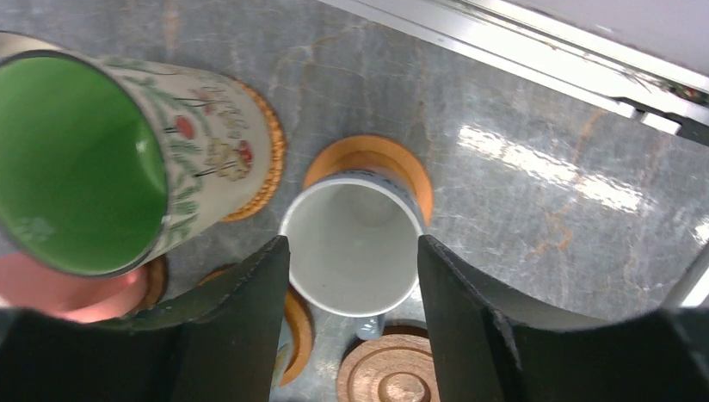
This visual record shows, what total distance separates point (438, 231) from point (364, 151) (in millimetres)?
76

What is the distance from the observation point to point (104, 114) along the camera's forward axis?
21.4cm

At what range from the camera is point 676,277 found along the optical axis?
0.778ft

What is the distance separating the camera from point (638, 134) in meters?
0.220

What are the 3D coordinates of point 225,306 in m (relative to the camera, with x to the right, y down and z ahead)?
(-0.028, 0.022, 0.079)

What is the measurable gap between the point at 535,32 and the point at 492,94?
0.238ft

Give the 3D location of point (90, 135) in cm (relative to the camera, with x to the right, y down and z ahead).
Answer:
(-15.1, -3.7, 21.2)

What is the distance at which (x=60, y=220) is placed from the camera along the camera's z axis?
0.619 feet

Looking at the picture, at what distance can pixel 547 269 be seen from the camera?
0.822 feet

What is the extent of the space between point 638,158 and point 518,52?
10.3 centimetres

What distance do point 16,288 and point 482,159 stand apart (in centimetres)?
28.5

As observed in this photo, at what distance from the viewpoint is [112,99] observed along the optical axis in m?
0.212

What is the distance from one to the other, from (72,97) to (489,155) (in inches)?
9.24

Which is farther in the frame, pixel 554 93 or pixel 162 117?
pixel 554 93

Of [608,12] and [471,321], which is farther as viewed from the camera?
[608,12]

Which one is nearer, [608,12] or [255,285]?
[255,285]

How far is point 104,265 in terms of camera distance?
0.173 m

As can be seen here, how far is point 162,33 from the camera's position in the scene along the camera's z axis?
258 mm

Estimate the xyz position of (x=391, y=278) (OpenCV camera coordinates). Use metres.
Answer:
(0.019, 0.039, 0.189)

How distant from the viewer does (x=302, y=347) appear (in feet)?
0.946

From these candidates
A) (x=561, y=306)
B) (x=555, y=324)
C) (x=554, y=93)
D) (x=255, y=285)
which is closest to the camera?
(x=555, y=324)

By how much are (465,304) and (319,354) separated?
244 mm

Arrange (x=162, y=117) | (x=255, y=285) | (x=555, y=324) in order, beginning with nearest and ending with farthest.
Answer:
1. (x=555, y=324)
2. (x=255, y=285)
3. (x=162, y=117)
